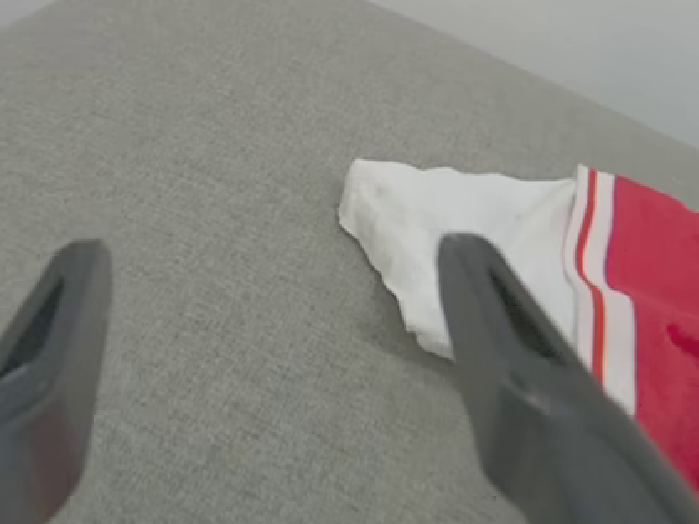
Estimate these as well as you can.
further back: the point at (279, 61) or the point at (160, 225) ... point at (279, 61)
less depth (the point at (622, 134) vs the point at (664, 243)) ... point at (664, 243)
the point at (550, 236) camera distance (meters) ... 0.323
